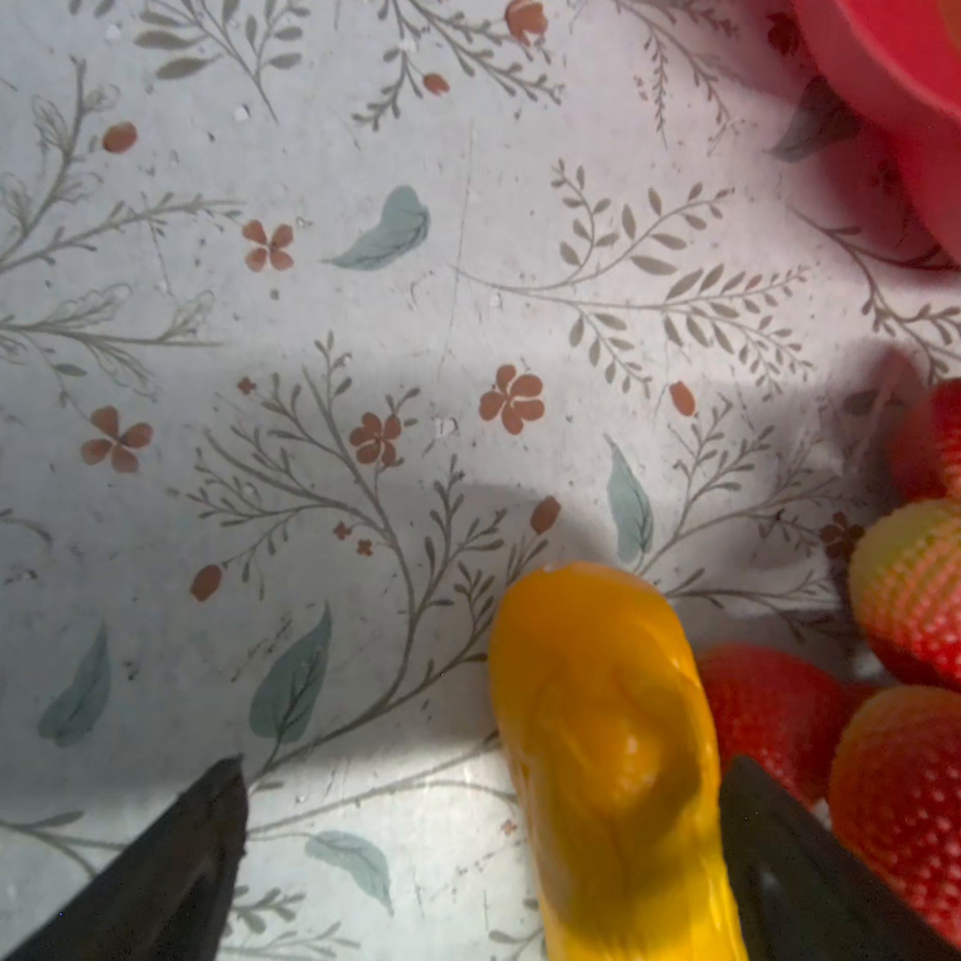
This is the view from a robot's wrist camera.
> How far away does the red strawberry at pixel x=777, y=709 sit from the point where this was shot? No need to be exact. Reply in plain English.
About 12cm.
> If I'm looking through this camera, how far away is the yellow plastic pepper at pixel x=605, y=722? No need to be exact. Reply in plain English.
Estimated at 10cm.
